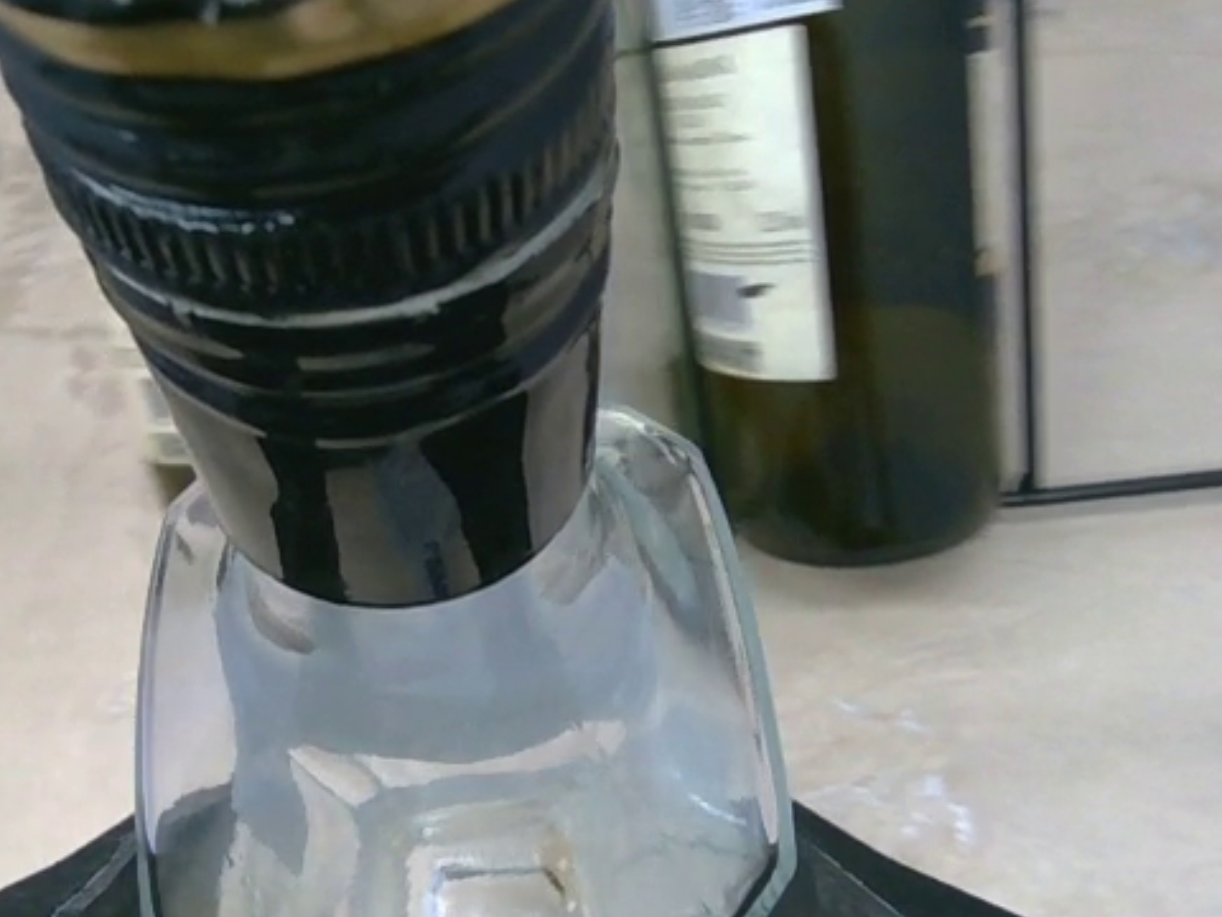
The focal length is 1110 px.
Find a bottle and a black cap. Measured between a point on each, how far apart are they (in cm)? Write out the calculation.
Bottle: at (813, 3), depth: about 22.4 cm
Black cap: at (304, 75), depth: about 5.2 cm
Difference across the image: about 11.3 cm
Depth difference = 22.4 - 5.2 = 17.2 cm
Total distance = sqrt(difference across the image^2 + depth difference^2) = sqrt(11.3^2 + 17.2^2) = 20.6 cm
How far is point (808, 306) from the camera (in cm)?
25.1
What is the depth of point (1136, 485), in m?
0.309
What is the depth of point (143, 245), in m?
0.061
